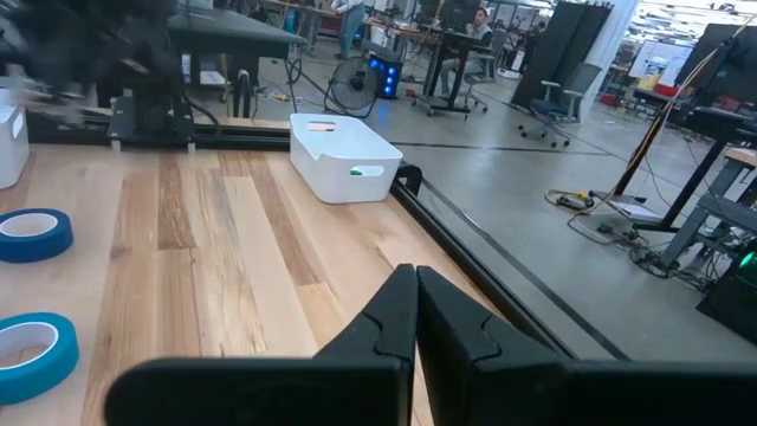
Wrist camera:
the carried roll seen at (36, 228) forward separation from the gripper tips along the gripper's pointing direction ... 25 centimeters.
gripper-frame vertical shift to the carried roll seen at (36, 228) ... Down: 9 centimeters.
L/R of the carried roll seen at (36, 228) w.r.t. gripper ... Left.
